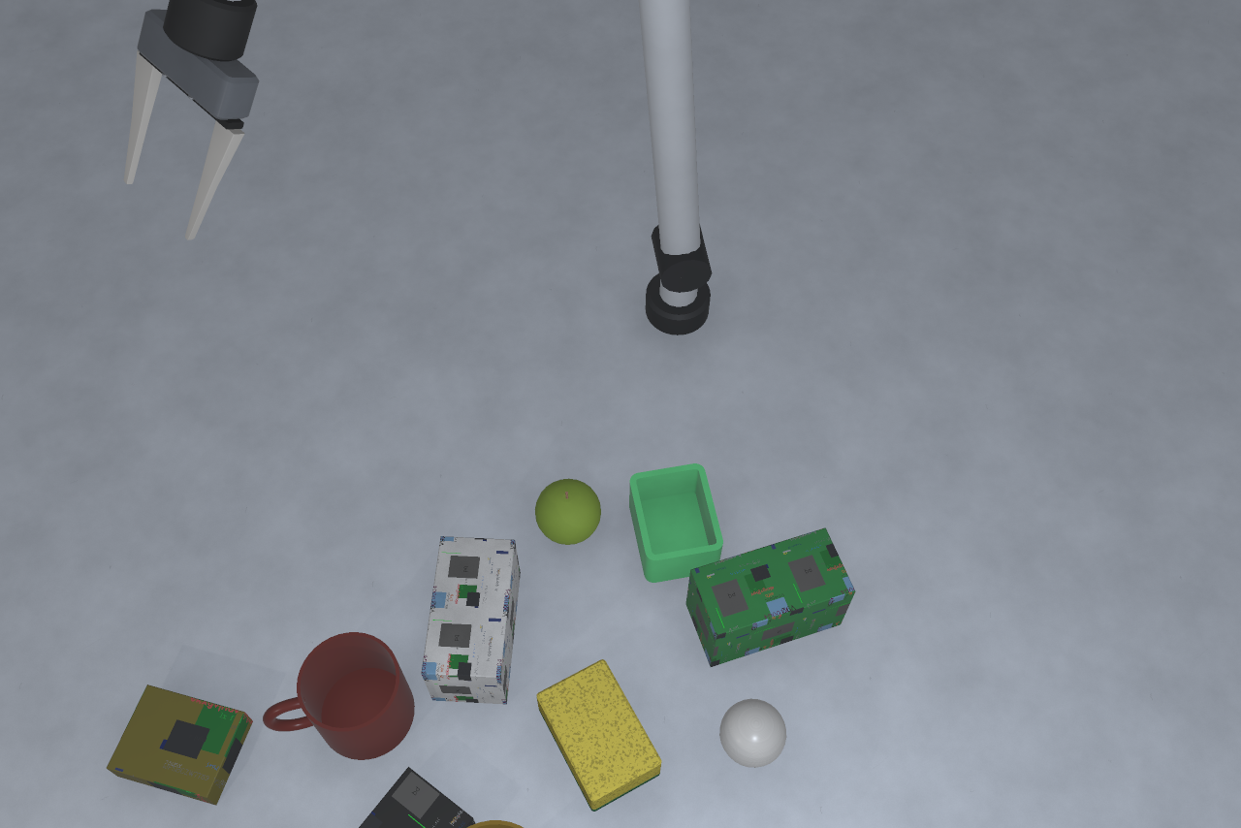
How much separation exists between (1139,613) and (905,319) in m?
0.377

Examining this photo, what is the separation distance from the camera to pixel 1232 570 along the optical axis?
1.116 meters

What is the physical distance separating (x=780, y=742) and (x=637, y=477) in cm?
27.3

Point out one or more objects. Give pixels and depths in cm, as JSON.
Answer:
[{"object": "box", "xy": [472, 621], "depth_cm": 100.8}]

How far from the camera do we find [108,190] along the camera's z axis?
1.355 metres

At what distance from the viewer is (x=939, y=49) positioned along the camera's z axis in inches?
58.31

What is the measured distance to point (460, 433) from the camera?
3.902 feet

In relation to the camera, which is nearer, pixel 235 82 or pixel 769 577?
pixel 235 82

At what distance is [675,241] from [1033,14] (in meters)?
0.701

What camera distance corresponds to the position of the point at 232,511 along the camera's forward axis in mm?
1143

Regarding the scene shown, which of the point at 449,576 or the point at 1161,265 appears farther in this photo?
the point at 1161,265

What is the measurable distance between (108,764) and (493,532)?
15.12 inches

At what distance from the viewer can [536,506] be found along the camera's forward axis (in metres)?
1.103

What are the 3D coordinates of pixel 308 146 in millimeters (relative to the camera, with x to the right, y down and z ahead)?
(-368, -315, 1391)

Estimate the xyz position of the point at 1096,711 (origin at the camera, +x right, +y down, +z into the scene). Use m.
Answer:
(0.422, 0.263, 1.045)

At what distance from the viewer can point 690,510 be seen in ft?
3.749

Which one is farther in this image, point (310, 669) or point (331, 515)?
point (331, 515)

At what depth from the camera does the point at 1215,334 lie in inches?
49.50
